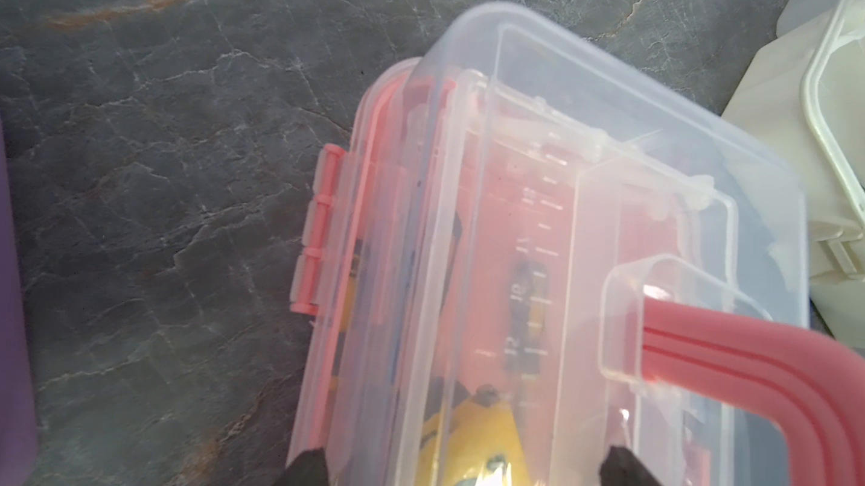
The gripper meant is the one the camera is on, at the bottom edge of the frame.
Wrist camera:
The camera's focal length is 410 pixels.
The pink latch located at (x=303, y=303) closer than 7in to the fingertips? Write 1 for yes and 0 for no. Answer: 1
